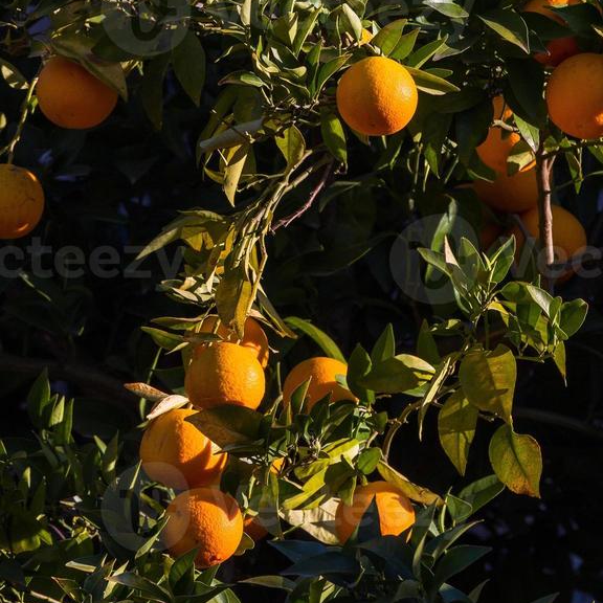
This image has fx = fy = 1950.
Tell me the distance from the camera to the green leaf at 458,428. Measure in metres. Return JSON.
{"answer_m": 1.72}
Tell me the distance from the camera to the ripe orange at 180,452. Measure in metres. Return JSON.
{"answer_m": 1.75}
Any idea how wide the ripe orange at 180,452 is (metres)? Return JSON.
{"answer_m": 0.07}
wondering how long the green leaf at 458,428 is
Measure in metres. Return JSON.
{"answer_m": 0.08}
